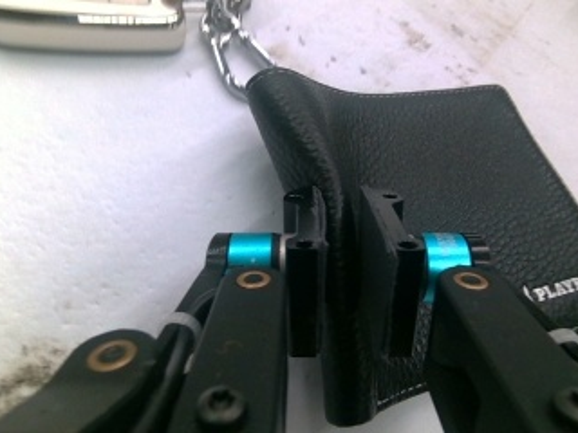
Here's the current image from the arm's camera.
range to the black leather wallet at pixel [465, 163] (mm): 129
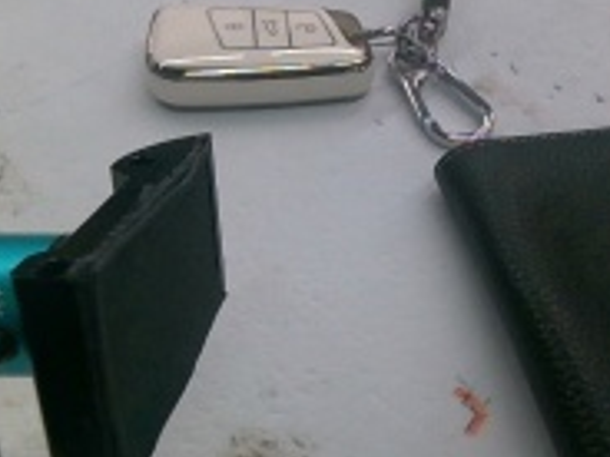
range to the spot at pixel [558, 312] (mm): 158
